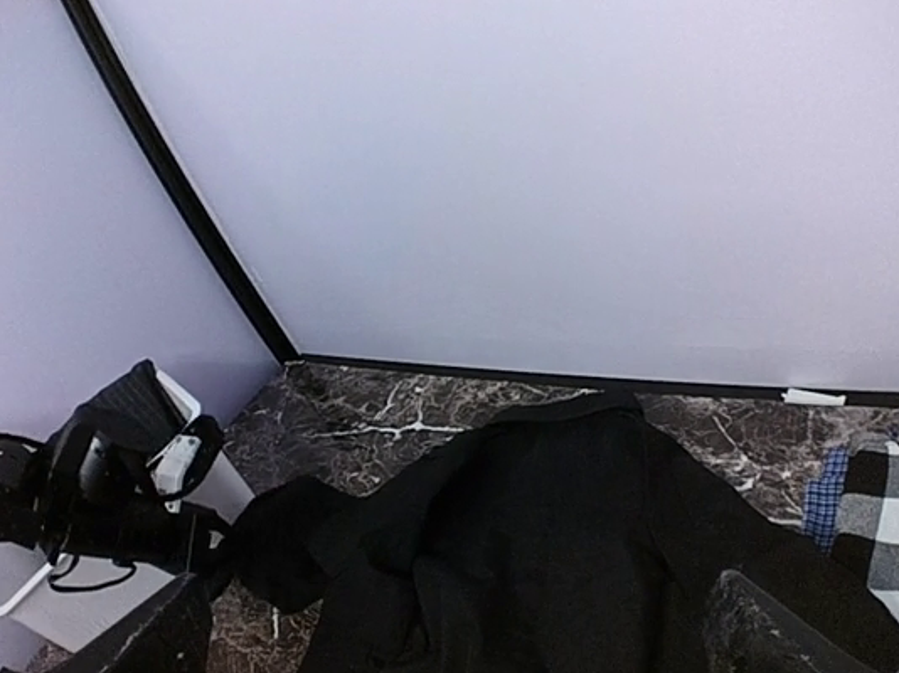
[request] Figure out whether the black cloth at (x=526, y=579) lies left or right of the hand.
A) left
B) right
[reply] B
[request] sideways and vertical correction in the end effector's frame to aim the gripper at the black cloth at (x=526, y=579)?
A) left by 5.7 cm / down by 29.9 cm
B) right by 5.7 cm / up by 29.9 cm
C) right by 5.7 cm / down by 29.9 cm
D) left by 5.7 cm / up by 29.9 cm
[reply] C
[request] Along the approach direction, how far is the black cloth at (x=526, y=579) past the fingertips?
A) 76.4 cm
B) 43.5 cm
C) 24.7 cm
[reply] C
